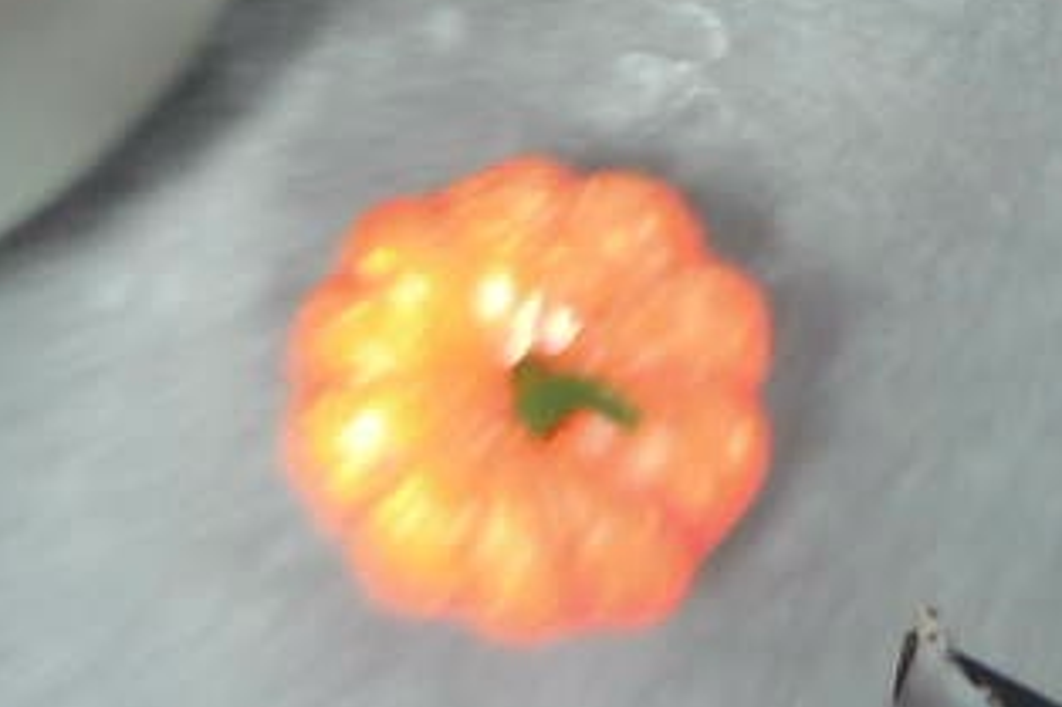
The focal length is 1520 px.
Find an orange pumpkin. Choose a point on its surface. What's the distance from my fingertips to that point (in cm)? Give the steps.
Where the fingertips would meet: at (367, 671), depth ≈ 13.4 cm
Orange pumpkin: at (525, 434), depth ≈ 24.2 cm
Forward = object depth - fingertip depth = 24.2 - 13.4 = 10.8 cm
Right of the fingertips ≈ 2.5 cm
Down from the fingertips ≈ -1.7 cm
Straight-line distance = sqrt(forward^2 + right^2 + down^2) = sqrt(10.8^2 + 2.5^2 + (-1.7)^2) = 11.2 cm
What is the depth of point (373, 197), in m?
0.308
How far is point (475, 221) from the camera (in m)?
0.251
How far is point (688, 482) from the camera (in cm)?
24.1
